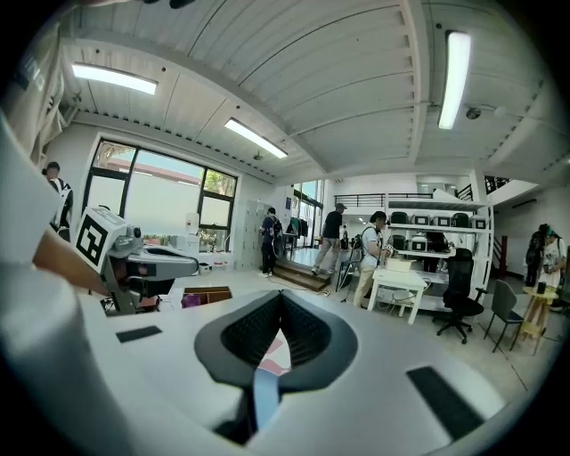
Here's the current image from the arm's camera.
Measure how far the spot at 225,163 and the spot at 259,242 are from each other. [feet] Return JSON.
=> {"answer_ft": 7.4}
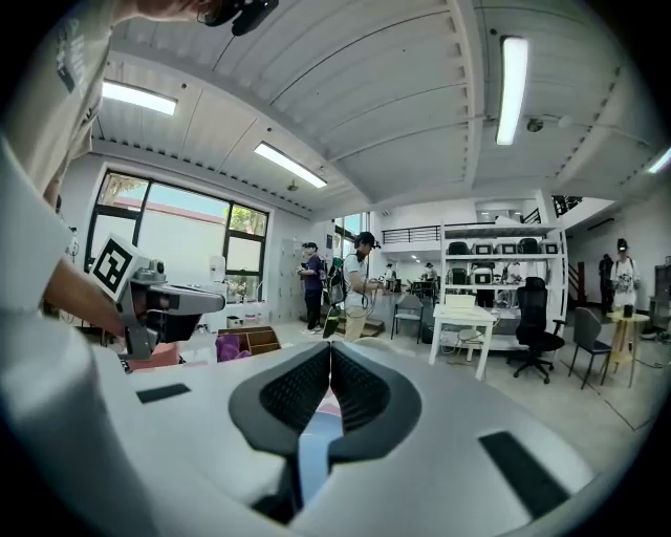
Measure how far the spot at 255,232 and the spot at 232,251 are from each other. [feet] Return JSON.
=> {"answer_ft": 2.4}
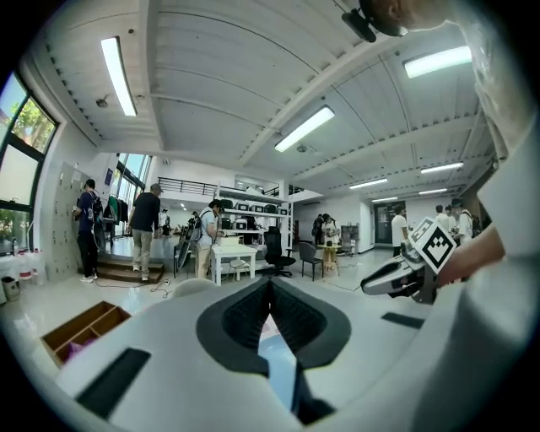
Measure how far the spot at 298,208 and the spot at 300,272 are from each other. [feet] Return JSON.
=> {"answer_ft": 12.4}
